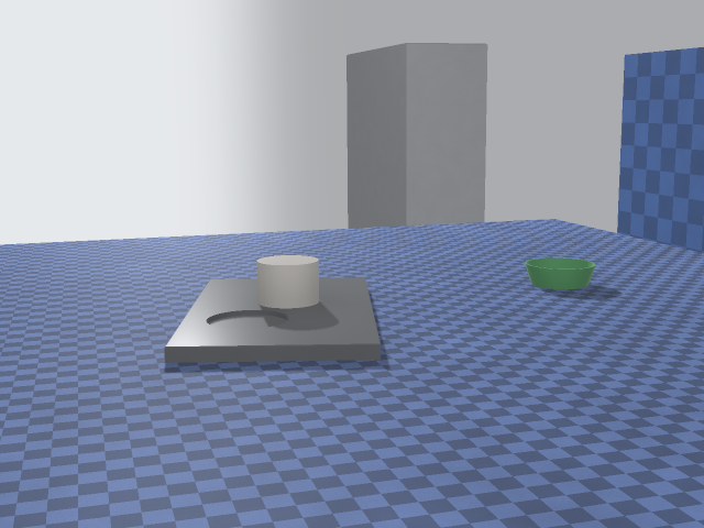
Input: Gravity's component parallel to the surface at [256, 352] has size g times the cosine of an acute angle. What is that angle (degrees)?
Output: 1
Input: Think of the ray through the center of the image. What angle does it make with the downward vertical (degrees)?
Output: 80
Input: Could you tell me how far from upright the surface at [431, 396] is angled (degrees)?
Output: 90
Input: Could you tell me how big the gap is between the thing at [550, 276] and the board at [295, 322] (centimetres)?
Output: 12.1
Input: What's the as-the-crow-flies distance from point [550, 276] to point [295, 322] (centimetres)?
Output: 22.2
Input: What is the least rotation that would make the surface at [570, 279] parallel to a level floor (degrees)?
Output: 71
